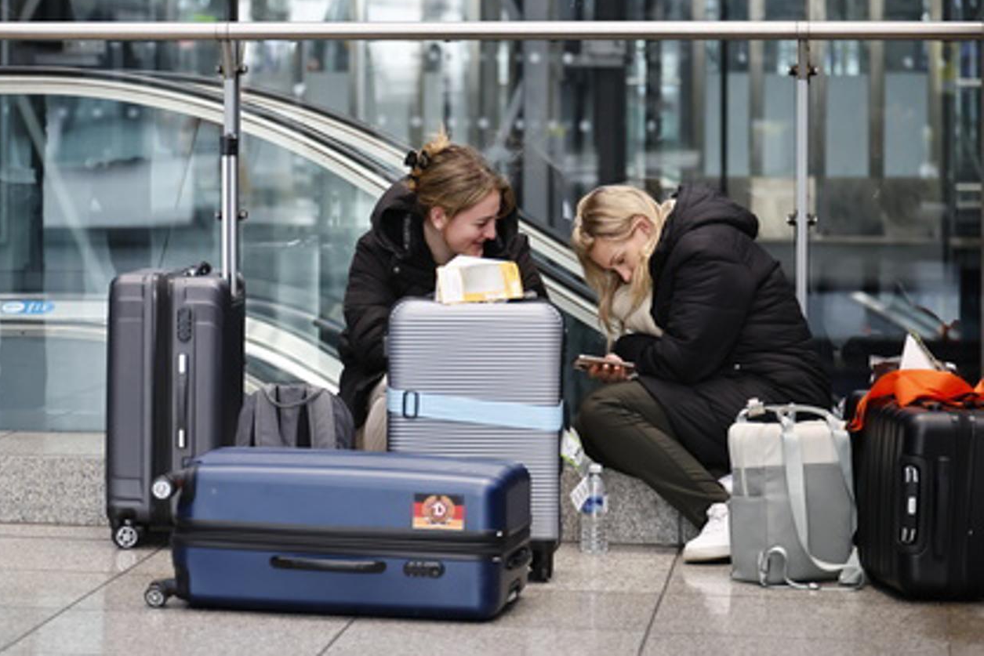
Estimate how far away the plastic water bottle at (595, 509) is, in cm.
1121.1
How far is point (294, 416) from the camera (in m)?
10.932
